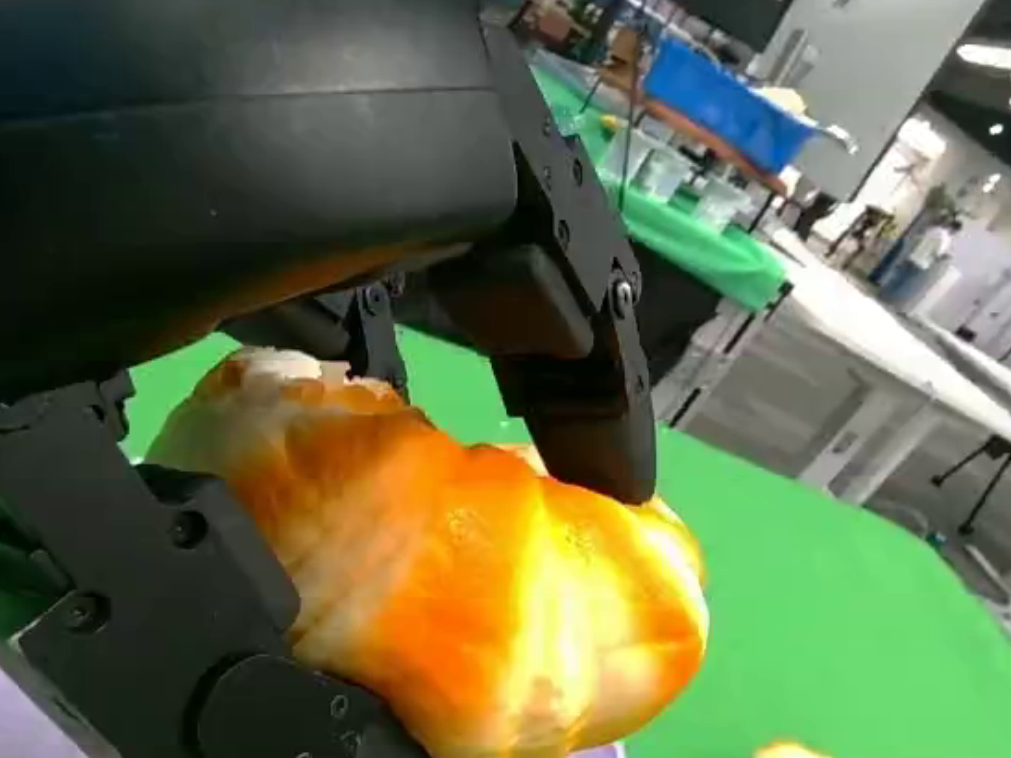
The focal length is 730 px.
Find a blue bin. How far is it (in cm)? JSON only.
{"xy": [682, 78], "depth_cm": 94.3}
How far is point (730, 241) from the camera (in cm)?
97.5
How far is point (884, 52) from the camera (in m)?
1.22
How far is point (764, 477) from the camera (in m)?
0.57
